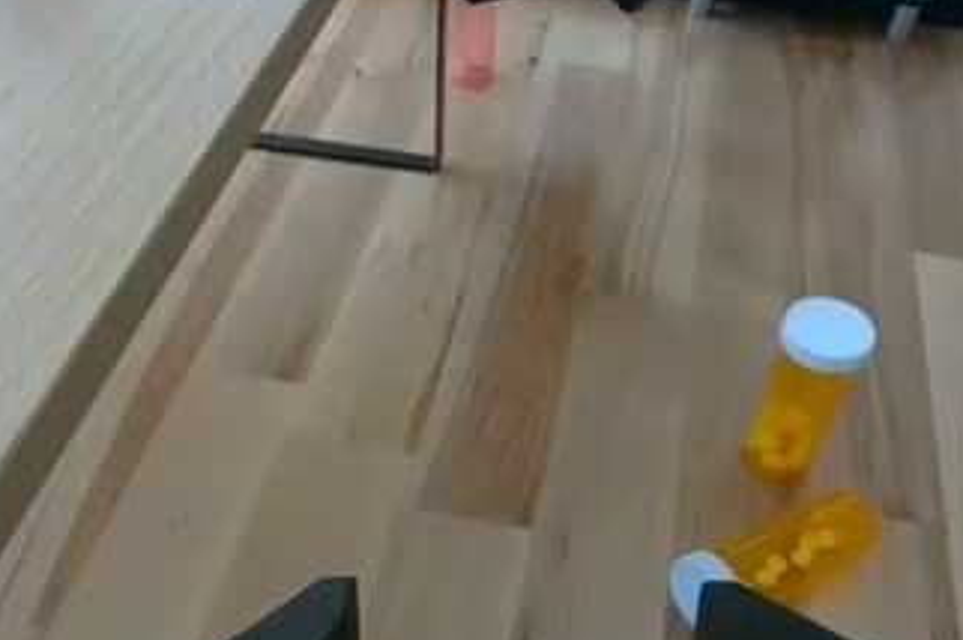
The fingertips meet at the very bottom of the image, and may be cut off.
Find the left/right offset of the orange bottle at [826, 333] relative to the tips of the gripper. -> Right 99 millimetres
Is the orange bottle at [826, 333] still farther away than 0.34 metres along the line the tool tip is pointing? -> No
